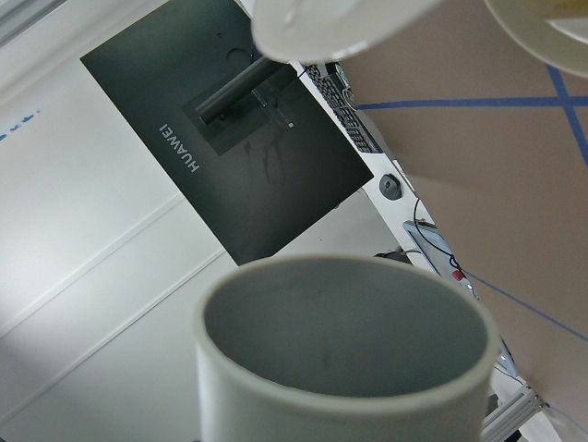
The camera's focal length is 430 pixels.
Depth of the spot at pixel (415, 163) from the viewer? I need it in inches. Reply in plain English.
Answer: In this image, the depth of the spot at pixel (415, 163) is roughly 27.7 inches.
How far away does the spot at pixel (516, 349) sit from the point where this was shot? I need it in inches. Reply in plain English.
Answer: The distance from the camera to the spot at pixel (516, 349) is 36.1 inches.
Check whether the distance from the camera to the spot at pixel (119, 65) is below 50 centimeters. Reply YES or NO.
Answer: NO.
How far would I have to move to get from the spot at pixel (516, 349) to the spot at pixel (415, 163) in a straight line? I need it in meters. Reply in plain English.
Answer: The estimated distance from the spot at pixel (415, 163) to the spot at pixel (516, 349) is 0.508 meters.
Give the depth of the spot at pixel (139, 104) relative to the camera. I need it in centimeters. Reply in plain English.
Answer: In camera coordinates, the spot at pixel (139, 104) has a depth of 81.4 centimeters.
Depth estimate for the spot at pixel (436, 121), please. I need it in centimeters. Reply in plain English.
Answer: The estimated depth of the spot at pixel (436, 121) from the camera is 56.0 centimeters.
